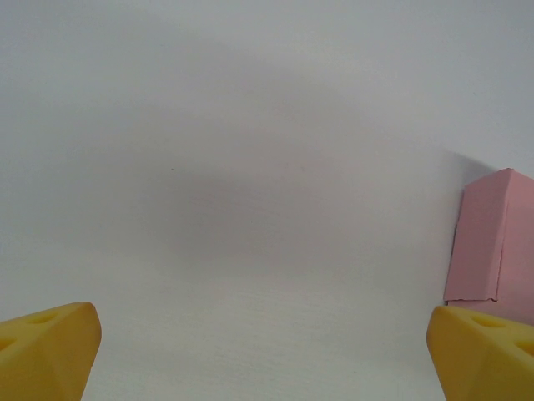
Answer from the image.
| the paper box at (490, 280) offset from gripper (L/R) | right by 15 centimeters |
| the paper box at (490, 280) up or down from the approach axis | down |
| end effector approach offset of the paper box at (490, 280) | 10 centimeters |
